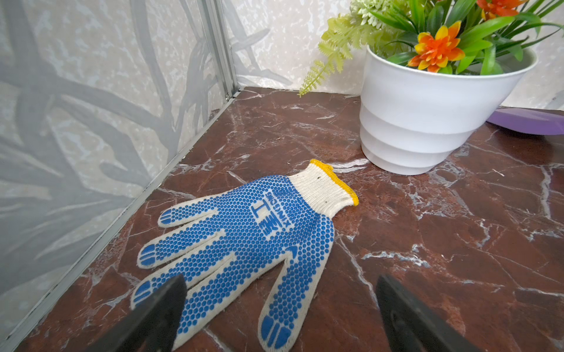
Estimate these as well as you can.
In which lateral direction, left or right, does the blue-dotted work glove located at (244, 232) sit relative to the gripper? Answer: Left.
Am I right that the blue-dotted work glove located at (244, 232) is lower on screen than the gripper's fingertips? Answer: No.
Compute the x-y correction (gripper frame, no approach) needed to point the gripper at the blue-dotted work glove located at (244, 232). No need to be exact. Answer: Left 4 cm and down 5 cm.
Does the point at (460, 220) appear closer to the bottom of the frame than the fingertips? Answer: No.
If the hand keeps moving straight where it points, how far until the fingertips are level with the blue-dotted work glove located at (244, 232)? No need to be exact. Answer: About 9 cm.
